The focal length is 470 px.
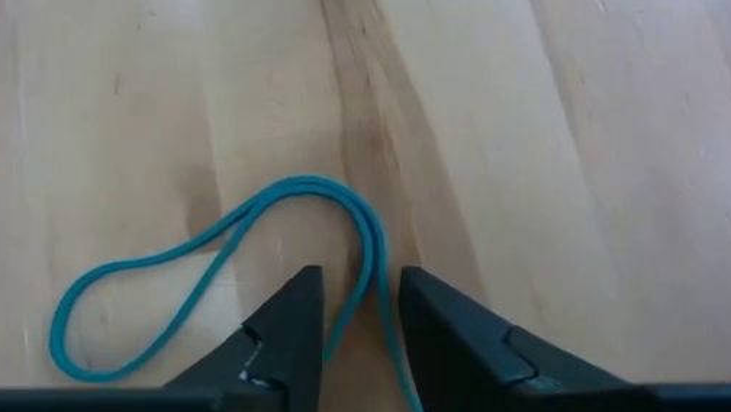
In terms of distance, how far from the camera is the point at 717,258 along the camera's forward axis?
0.326ft

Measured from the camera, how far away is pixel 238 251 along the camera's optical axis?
9.0 centimetres

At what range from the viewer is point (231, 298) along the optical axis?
8.7 cm

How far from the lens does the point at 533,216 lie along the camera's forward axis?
98 mm

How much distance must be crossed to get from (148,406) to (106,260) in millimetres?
64

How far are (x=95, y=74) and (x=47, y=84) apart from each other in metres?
0.011

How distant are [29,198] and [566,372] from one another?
9.8 cm

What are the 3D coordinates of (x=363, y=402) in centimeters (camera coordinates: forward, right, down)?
(9.1, -0.1, 3.8)

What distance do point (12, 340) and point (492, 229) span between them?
9.5 centimetres

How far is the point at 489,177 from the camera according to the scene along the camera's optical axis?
99 millimetres

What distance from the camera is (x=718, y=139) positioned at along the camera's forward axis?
0.103 meters

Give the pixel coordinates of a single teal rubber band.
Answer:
(200, 267)

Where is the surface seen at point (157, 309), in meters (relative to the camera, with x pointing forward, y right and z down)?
(0.086, -0.039, 0.020)

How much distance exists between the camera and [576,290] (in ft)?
0.317

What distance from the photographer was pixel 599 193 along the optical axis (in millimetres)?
100
